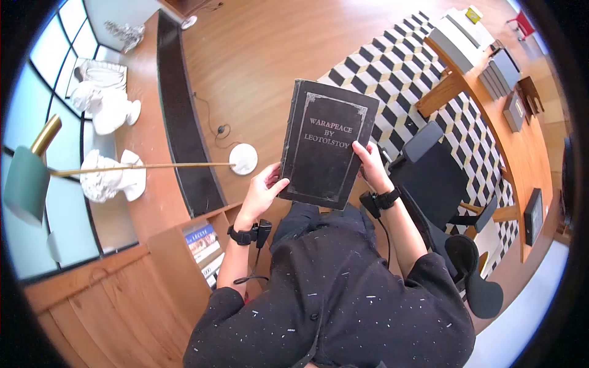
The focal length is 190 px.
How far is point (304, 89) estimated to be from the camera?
32.9cm

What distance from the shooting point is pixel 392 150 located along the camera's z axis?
3.990 feet

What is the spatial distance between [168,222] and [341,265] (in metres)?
1.279

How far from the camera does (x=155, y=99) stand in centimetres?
114.5

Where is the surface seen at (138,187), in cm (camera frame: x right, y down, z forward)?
(-115.4, 6.4, 110.7)

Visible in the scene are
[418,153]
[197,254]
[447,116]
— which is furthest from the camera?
[447,116]

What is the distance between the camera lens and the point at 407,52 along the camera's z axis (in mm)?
1111

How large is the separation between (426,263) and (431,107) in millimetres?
1479

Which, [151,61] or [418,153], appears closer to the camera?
[418,153]

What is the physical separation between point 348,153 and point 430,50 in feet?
5.546

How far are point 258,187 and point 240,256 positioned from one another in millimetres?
168

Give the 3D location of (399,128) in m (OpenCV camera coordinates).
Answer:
(0.853, -0.395, 1.229)

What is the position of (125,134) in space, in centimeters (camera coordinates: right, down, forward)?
(-158.1, -43.4, 126.8)

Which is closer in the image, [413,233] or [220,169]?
[413,233]

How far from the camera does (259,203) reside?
39.7 centimetres

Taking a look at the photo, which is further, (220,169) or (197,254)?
(220,169)

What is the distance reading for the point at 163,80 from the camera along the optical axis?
142.6 centimetres

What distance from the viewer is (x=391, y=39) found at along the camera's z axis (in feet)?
3.679

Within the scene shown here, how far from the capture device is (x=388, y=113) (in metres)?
1.244

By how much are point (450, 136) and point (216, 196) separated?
204.0 centimetres

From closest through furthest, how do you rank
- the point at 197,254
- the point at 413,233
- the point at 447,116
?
the point at 413,233, the point at 197,254, the point at 447,116

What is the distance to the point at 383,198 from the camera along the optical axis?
38.0 cm

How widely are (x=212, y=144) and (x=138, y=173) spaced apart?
0.704 meters
